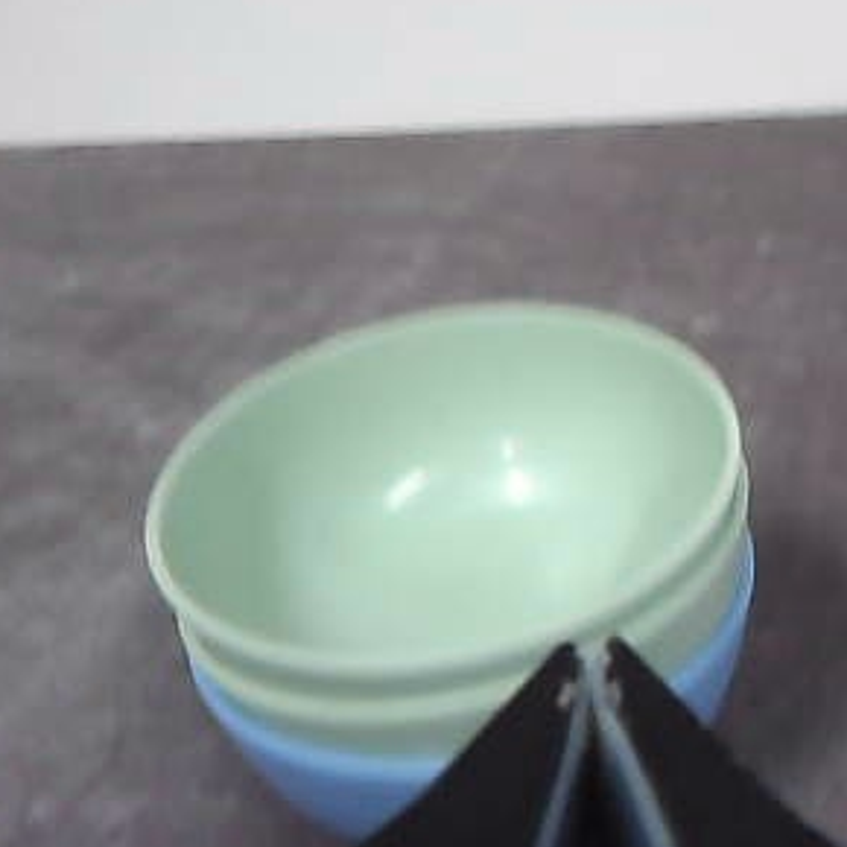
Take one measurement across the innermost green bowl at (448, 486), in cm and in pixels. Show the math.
True span ≈ 13.1 cm
Edges: (148, 527), (736, 453)
Apparent span = sqrt((736 - 148)^2 + (527 - 453)^2) = 593 px
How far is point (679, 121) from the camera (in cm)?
77.2
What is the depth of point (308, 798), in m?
0.282
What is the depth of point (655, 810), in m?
0.094
